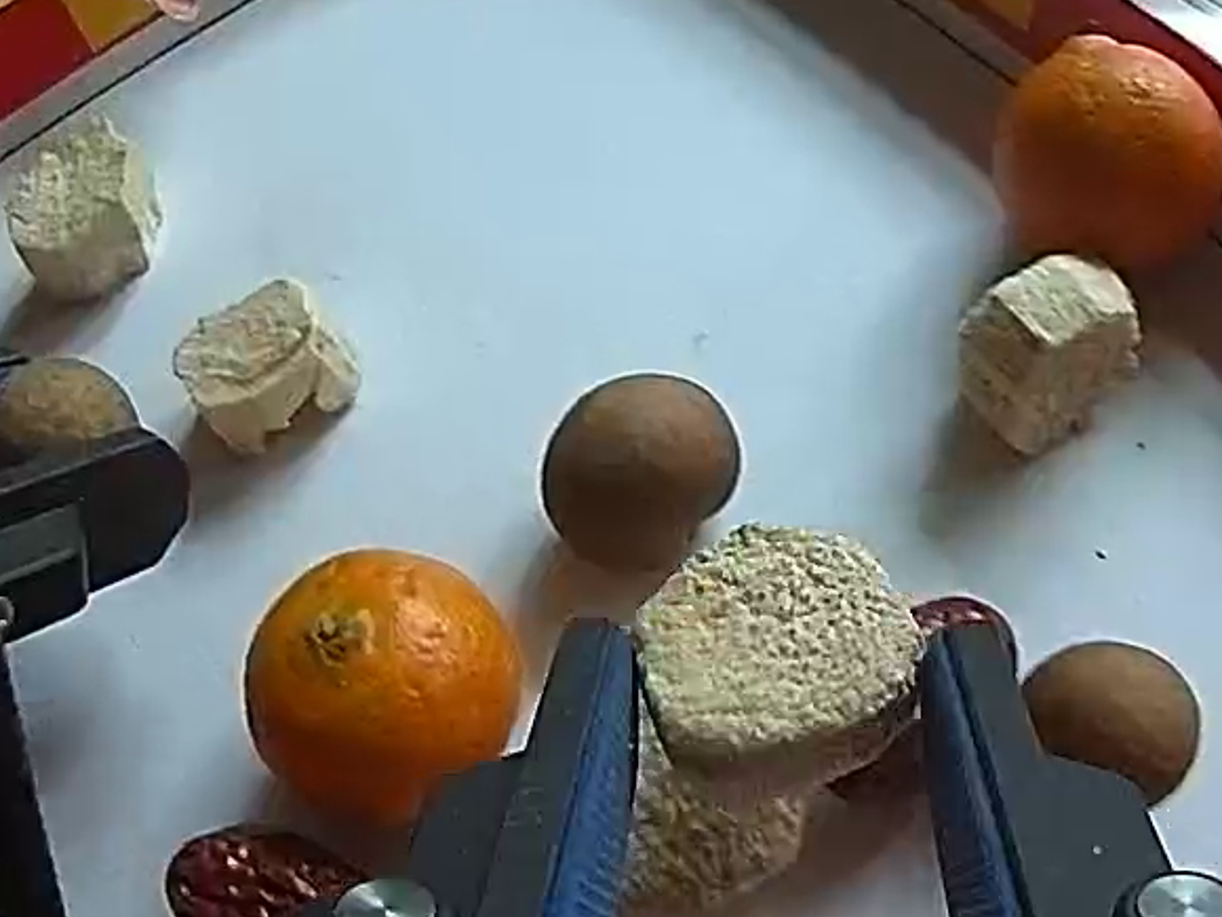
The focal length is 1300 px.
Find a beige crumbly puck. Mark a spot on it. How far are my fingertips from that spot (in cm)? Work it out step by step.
Where the fingertips would meet: at (767, 698), depth ≈ 12.9 cm
Beige crumbly puck: at (786, 641), depth ≈ 11.9 cm
Ahead = object depth − fingertip depth = 11.9 − 12.9 = -1.0 cm
Right of the fingertips ≈ 0.2 cm
Down from the fingertips ≈ -0.8 cm
Total distance = √(ahead² + right² + down²) = √((-1.0)² + 0.2² + (-0.8)²) = 1.3 cm
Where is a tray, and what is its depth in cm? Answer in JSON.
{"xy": [588, 62], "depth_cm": 23.5}
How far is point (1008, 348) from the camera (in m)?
0.164
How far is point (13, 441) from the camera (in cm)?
15.2
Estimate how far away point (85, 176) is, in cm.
20.5
